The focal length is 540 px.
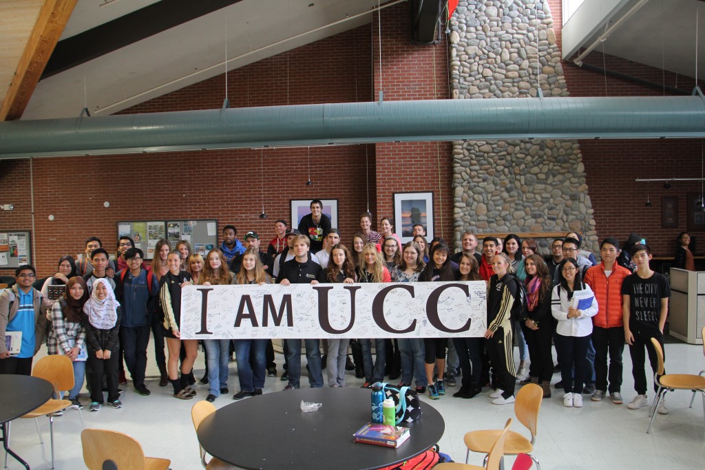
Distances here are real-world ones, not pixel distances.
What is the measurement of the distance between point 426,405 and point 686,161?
8.66 meters

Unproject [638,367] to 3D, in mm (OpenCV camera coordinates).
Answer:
(2587, 1195, 4910)

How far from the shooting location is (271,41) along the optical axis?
30.6 ft

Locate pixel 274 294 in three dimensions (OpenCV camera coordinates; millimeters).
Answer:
(-756, 579, 5250)

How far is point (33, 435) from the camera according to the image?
4539 millimetres

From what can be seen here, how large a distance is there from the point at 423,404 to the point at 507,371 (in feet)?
7.00

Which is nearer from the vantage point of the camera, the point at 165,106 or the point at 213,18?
the point at 213,18

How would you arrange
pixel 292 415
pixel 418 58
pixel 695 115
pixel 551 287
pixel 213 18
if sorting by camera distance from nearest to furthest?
pixel 292 415
pixel 551 287
pixel 695 115
pixel 213 18
pixel 418 58

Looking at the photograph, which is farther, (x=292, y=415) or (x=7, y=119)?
(x=7, y=119)

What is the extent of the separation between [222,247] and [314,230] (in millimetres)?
1318

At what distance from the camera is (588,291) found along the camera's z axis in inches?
193

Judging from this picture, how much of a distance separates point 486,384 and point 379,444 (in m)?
3.18

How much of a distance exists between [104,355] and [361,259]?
8.49 feet

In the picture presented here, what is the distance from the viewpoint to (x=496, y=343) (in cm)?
505

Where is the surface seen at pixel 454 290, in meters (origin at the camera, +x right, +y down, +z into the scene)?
(0.96, 0.53, 5.11)

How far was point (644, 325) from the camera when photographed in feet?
15.7

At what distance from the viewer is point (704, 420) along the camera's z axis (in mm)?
4637

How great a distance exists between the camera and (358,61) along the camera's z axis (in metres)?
9.92

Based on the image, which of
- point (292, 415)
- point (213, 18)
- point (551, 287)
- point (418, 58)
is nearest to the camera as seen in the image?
point (292, 415)

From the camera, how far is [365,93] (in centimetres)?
986

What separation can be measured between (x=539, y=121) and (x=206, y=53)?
214 inches

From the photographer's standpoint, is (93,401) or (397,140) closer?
(93,401)

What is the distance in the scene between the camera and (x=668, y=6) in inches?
287
